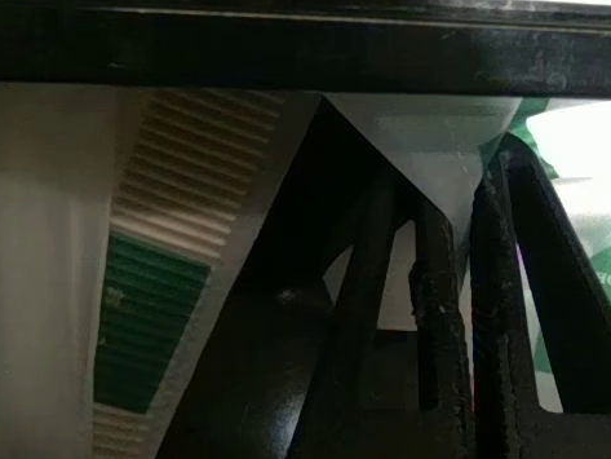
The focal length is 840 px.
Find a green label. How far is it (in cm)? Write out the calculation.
Location: (154, 279)
Edge pixels: (106, 403), (161, 251)
Size in the image = √((161 − 106)² + (403 − 251)²) = 162 px
True size ≈ 2.6 cm
Depth = focal length × true size / size in the image = 840 × 2.6 / 162 = 13.5 cm
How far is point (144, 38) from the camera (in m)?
0.074
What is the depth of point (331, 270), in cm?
14.5
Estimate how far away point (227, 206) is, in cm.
12.7
